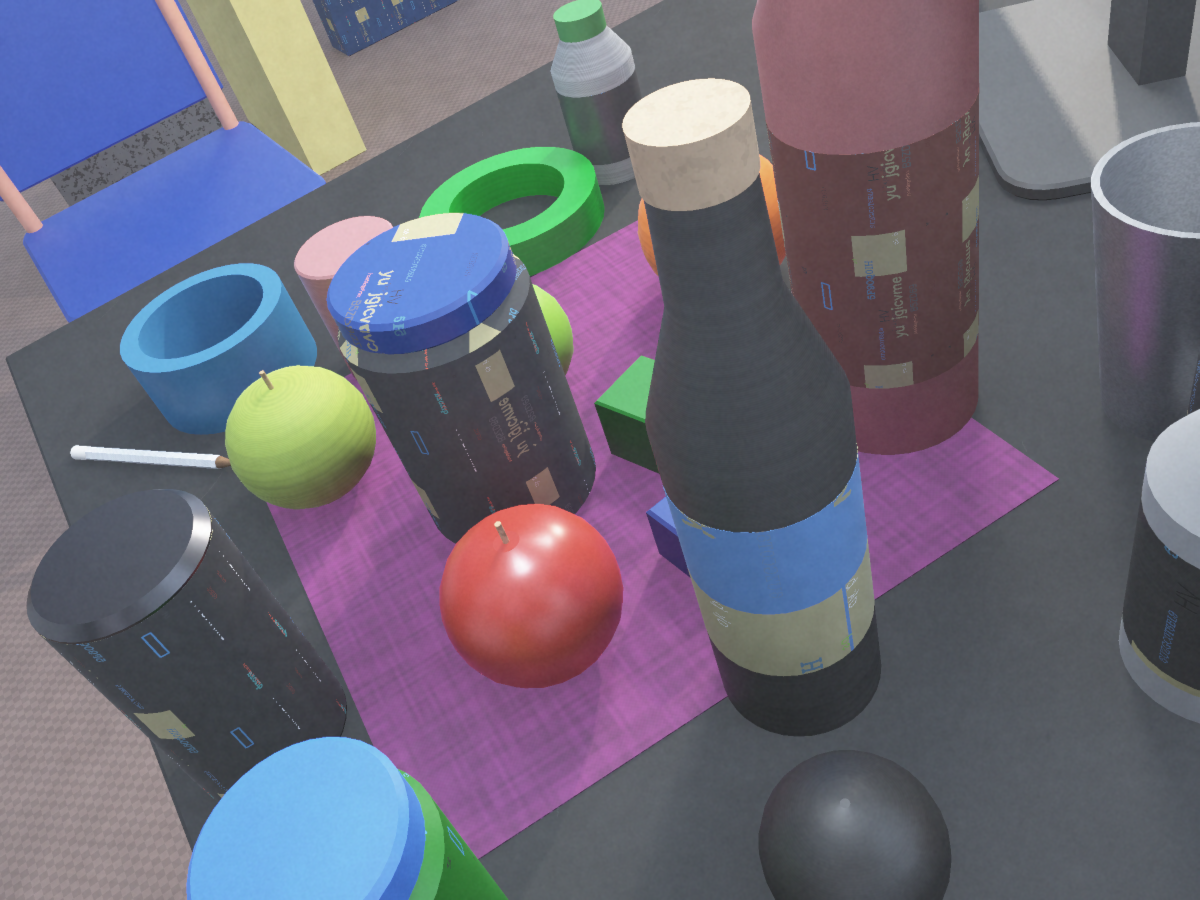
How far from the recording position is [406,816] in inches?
10.01

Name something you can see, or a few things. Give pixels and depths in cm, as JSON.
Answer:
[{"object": "ball", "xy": [853, 832], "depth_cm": 29.4}, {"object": "bottle", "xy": [751, 426], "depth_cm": 27.8}]

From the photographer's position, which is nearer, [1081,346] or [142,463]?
[1081,346]

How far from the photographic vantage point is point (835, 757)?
31.7 centimetres

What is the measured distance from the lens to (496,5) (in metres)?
3.276

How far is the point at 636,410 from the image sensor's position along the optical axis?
0.469m

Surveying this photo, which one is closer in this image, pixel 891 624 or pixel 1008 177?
pixel 891 624

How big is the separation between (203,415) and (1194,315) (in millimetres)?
487

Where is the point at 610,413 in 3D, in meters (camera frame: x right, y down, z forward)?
(0.005, -0.017, 0.478)

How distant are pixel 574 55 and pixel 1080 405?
0.361 metres

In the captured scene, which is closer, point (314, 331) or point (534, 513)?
point (534, 513)

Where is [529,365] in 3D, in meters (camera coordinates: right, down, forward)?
(-0.028, -0.034, 0.421)

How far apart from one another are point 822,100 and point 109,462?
456 mm

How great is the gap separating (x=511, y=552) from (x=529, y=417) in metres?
0.068

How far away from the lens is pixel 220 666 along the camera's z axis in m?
0.362

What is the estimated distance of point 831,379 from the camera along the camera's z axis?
287mm

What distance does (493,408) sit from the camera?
1.369ft

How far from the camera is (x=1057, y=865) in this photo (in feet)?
1.074
